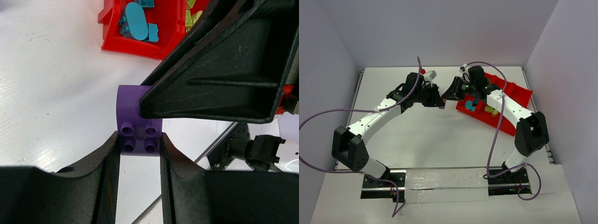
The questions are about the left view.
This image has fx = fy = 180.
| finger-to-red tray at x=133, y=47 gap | 21.0 centimeters. |
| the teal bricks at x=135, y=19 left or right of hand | Left. |
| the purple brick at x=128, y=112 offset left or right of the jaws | 0.7 centimeters left. |
